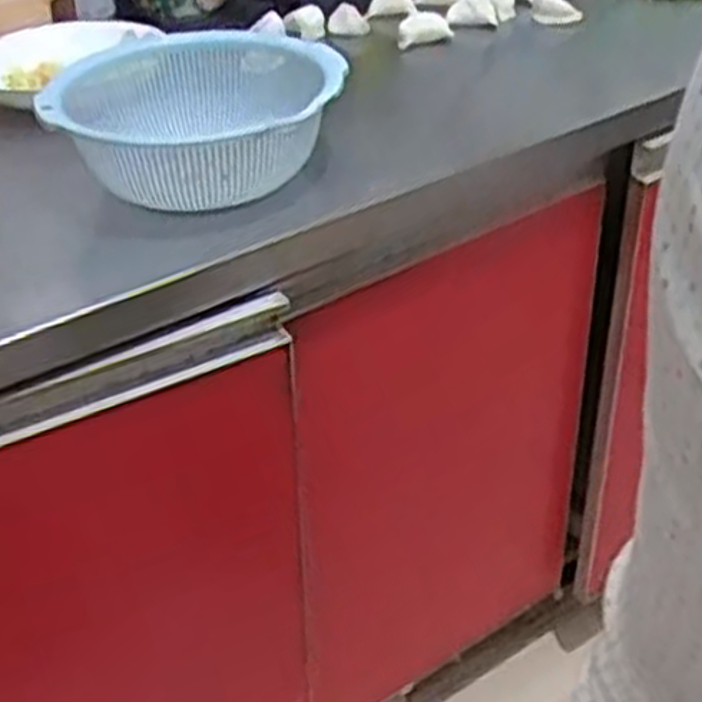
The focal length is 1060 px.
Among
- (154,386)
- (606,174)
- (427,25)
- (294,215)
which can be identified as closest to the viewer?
(154,386)

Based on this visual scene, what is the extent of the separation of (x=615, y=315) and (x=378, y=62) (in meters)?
0.37

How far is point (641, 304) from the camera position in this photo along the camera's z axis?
1.08m

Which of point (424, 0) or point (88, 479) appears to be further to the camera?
point (424, 0)

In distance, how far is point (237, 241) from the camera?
77.2cm

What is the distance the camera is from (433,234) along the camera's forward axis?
2.938ft

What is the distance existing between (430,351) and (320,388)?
0.436 feet

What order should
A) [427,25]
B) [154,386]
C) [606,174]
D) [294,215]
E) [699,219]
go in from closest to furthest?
[699,219] → [154,386] → [294,215] → [606,174] → [427,25]

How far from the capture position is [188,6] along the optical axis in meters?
1.16

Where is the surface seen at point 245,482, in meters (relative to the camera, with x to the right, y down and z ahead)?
(-0.090, 0.112, 0.905)

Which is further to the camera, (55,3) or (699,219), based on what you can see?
(55,3)

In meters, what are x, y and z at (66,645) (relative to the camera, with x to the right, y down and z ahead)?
(-0.247, 0.255, 0.910)

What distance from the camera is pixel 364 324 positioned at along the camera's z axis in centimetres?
91.5

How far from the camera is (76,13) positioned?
1.09 metres

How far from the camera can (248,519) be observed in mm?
935

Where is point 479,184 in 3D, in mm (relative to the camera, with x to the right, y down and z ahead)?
(105, -138, 878)

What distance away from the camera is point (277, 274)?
0.79 m

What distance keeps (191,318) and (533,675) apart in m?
0.85

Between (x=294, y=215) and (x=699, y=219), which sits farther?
(x=294, y=215)

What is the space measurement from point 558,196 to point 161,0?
48.6 cm

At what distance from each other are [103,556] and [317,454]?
0.682ft

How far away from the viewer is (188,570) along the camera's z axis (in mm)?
938

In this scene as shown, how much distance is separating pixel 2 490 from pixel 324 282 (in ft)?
0.97
